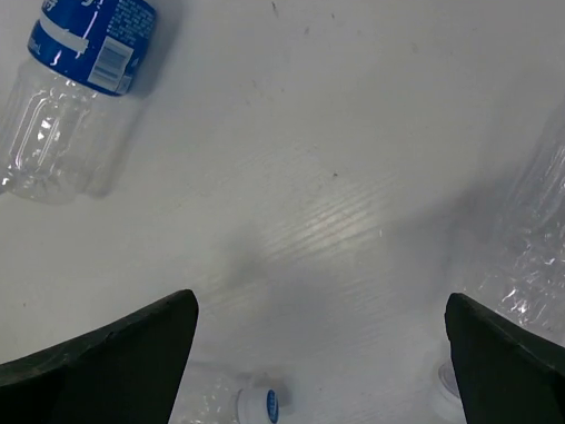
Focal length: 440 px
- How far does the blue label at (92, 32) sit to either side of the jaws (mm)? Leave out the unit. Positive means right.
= -150
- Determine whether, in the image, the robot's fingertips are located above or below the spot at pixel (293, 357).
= above
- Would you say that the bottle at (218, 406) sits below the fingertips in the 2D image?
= yes
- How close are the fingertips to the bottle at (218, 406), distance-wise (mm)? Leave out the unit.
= 242
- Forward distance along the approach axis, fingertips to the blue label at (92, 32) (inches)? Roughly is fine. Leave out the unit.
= 8
